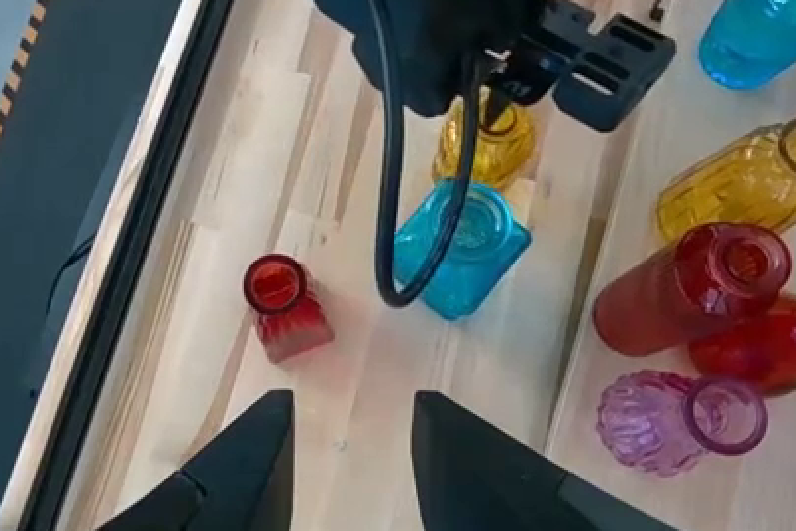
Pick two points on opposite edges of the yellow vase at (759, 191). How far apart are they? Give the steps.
Actual size ~ 5.5 cm
Edge pixels: (731, 145), (784, 231)
Size in pixels = sqrt((784 - 731)**2 + (231 - 145)**2) = 101 px
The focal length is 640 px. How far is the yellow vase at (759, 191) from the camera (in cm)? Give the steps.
Depth = focal length * actual size / size in pixels = 640 * 5.5 / 101 = 34.9 cm
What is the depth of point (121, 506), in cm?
46.0
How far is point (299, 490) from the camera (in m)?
0.453
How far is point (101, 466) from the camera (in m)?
0.468
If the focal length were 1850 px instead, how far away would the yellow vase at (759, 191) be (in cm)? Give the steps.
Depth = focal length * actual size / size in pixels = 1850 * 5.5 / 101 = 100.7 cm
